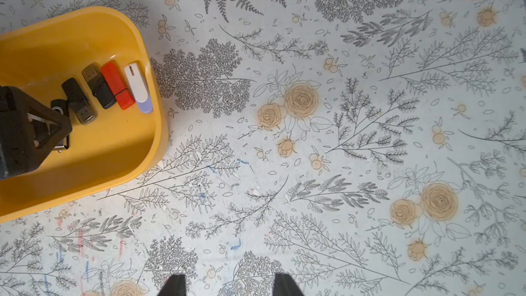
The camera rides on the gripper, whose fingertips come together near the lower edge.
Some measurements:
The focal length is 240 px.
how far forward along the gripper's axis is the dark usb flash drive near [79, 104] relative to the finger tips approx. 21.3 cm
Looking at the wrist feed, should the fingers be moved up or down to point at the red drive near [110, 72]? up
Vertically, in the tool's frame, how far is it from the tool tip's line to the dark usb flash drive near [79, 104]? 0.3 cm up
